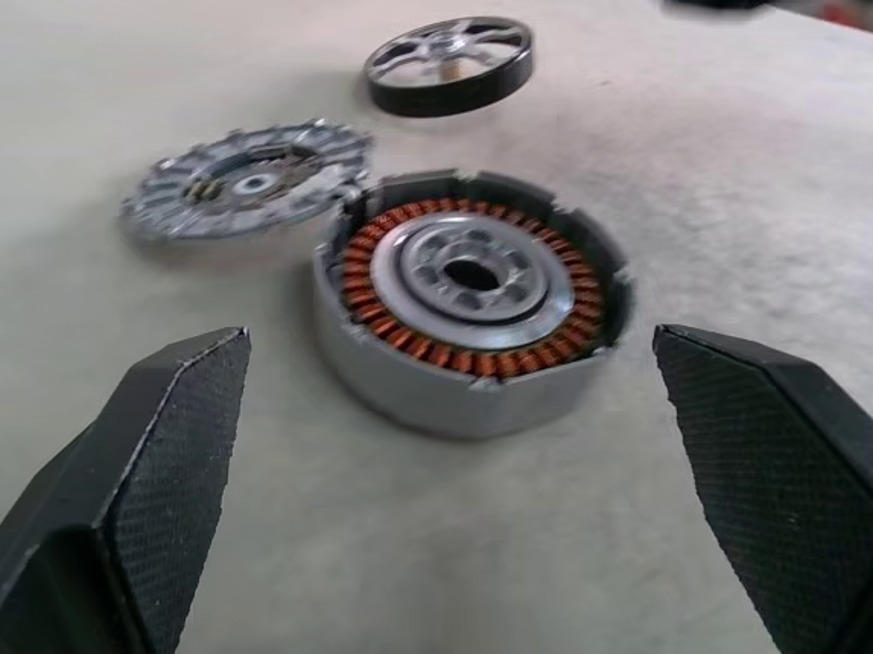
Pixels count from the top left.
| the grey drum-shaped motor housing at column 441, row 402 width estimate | 7 centimetres. |
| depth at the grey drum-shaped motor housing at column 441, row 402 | 12 centimetres. |
